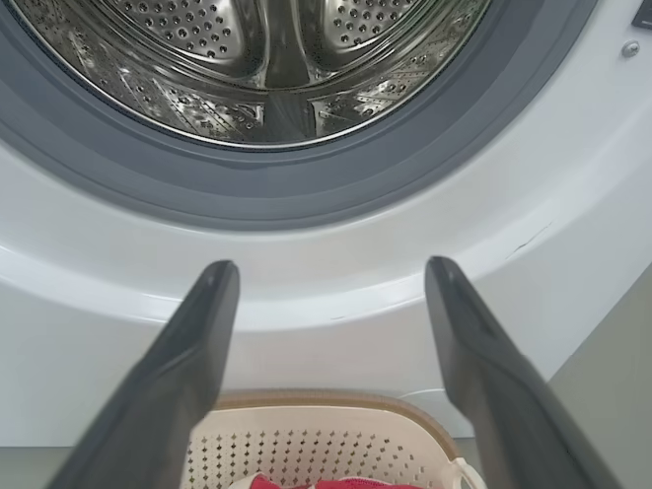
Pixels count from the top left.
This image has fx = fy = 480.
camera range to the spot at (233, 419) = 41.9 cm
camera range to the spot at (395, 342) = 39.2 cm
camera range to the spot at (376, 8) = 55.0 cm
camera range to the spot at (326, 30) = 57.7 cm
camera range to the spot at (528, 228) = 32.9 cm
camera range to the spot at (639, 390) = 66.7 cm
